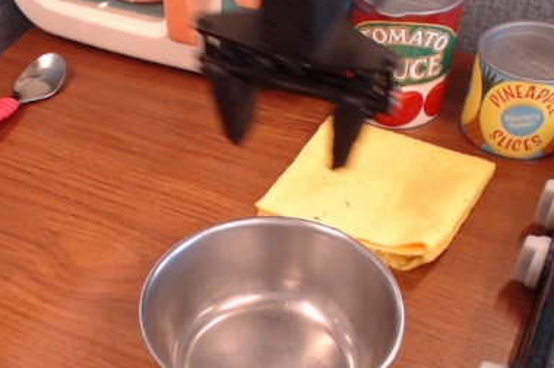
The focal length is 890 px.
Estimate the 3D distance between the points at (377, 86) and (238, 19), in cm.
7.4
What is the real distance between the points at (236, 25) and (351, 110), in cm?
6.9
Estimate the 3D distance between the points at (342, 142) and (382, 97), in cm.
3.1
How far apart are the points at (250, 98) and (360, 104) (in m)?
0.074
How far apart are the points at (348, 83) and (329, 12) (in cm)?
3.6
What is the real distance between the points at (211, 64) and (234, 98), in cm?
2.1
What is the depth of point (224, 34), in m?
0.422
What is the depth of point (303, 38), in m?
0.400
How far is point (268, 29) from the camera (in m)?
0.404
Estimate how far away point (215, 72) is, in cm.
43.4
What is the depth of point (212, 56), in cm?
43.5
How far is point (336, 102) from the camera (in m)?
0.417
